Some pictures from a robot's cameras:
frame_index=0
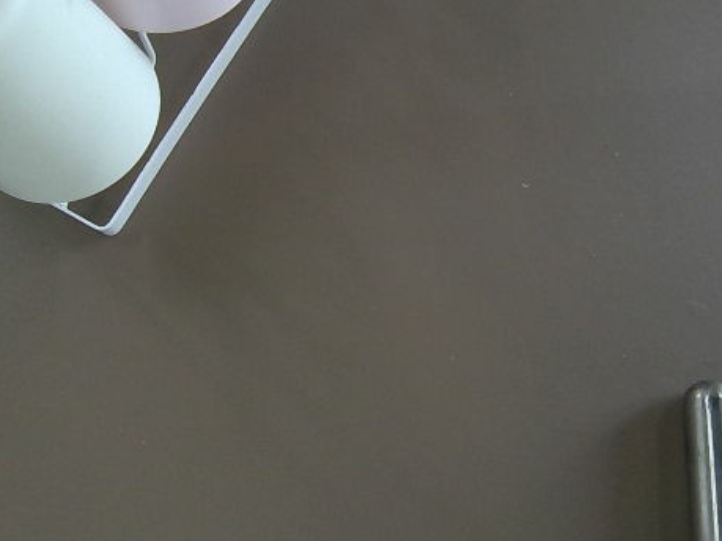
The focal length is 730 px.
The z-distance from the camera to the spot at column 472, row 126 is 373 millimetres.
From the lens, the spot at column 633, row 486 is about 352 millimetres away.
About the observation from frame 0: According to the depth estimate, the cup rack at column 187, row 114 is 366 millimetres from the camera.
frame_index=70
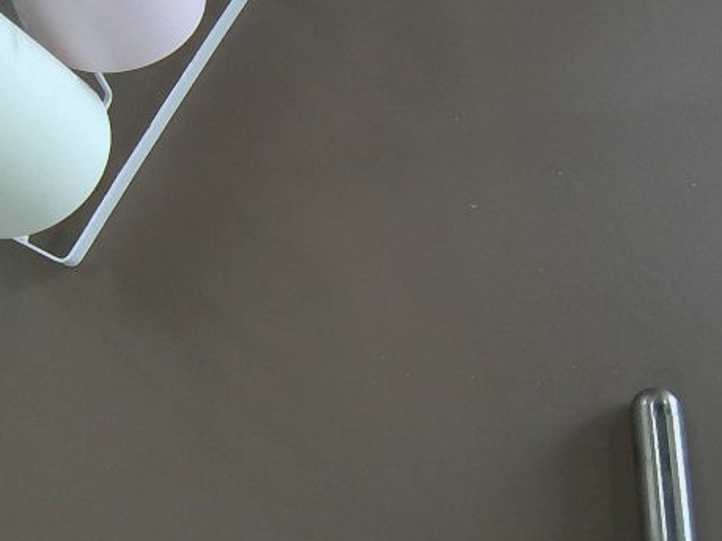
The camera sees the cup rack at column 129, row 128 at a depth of 387 millimetres.
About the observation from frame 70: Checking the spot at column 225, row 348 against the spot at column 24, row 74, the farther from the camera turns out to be the spot at column 225, row 348.
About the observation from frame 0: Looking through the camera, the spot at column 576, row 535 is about 348 millimetres away.
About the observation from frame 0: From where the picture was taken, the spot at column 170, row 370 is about 354 millimetres away.
